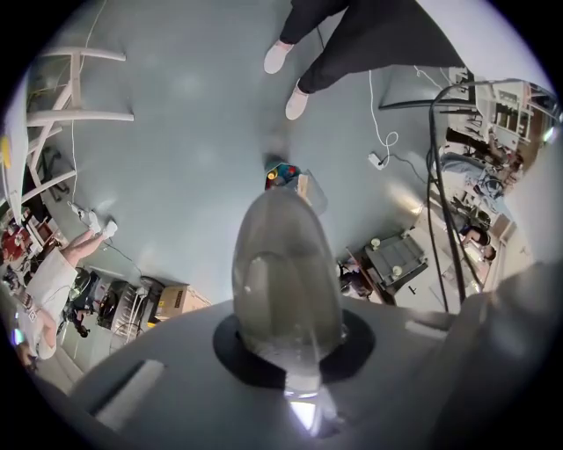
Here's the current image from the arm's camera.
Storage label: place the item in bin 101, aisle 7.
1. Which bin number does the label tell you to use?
The label says to use bin 101.
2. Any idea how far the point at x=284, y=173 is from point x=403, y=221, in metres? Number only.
2.15
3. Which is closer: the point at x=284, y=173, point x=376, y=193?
point at x=284, y=173
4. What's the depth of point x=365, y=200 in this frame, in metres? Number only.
1.24
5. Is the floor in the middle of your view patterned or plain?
The floor is plain, a smooth grey-green surface with no obvious pattern.
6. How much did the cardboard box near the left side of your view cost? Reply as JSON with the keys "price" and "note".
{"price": null, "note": "I can't tell what the box cost from a photo."}
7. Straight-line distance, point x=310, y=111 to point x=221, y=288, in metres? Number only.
2.11
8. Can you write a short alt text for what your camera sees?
Fisheye view of a cluttered room with a grey-green floor, people's legs, cables and equipment around the edges.
